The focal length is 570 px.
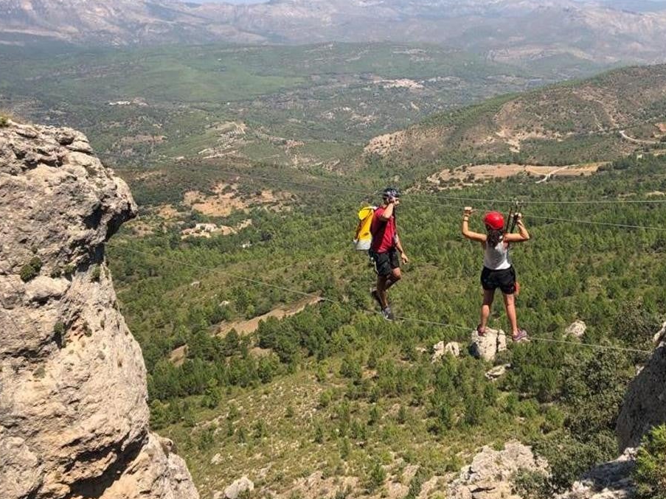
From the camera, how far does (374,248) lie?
15100 millimetres

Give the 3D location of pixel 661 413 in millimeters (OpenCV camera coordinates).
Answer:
(8791, 4402, 14425)

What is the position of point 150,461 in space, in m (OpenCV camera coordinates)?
(-6.05, 7.06, 19.37)

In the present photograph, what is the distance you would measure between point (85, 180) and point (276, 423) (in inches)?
988

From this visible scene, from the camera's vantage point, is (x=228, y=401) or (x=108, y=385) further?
(x=228, y=401)

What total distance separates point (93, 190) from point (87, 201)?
1.44ft

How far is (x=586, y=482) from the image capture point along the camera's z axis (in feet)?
37.7

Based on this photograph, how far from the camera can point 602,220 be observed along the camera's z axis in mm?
75072

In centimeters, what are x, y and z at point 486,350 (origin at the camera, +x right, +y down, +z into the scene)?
(1168, 768, 4209)

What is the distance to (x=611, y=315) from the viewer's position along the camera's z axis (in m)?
42.5

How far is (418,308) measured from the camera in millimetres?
55125

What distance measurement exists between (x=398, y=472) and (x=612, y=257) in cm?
4234

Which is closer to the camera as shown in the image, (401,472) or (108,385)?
(108,385)

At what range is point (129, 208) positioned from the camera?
66.0 feet

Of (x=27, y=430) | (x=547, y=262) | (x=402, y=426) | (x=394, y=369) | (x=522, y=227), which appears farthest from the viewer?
(x=547, y=262)

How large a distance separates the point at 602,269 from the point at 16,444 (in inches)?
2141

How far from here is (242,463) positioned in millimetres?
34108

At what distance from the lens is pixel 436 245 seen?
7671cm

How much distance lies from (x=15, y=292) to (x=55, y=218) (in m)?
2.32

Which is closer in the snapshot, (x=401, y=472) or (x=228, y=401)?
(x=401, y=472)

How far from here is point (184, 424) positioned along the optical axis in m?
42.2

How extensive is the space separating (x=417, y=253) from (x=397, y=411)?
40.4 m

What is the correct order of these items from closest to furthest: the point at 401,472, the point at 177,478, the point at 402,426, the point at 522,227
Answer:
1. the point at 522,227
2. the point at 177,478
3. the point at 401,472
4. the point at 402,426
